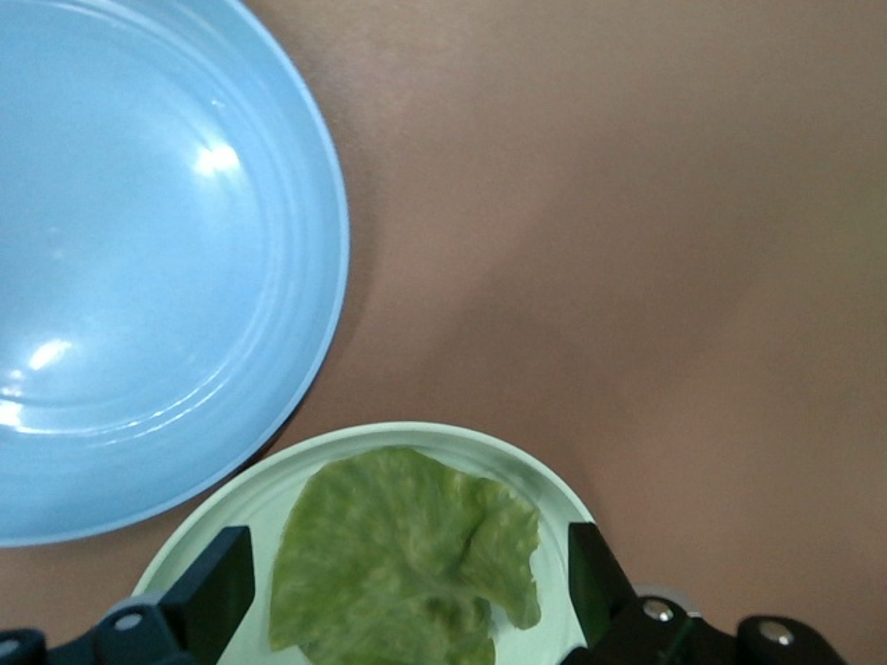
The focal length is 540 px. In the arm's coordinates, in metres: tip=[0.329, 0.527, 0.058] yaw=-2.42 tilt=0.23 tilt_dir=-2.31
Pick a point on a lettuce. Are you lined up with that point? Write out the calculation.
Lettuce: at (402, 546)
Going straight down, the gripper lands at: (392, 481)
Error right in the picture: about 0.003 m
Error up in the picture: about -0.025 m
Picture right, in the arm's axes = (cos(yaw), sin(yaw)) = (cos(-2.42), sin(-2.42)) = (-0.751, -0.661)
Picture up, in the arm's axes = (-sin(yaw), cos(yaw)) = (0.661, -0.751)
Move = error right * picture right + error up * picture up = 0.003 * (-0.751, -0.661) + (-0.025) * (0.661, -0.751) = (-0.019, 0.017) m
New position = tip + move = (0.329, 0.527) + (-0.019, 0.017) = (0.310, 0.544) m
Distance to move = sqrt((-0.019)^2 + 0.017^2) = 0.025 m
Lined up (within 0.02 m)? 0.025 >= 0.02, so no
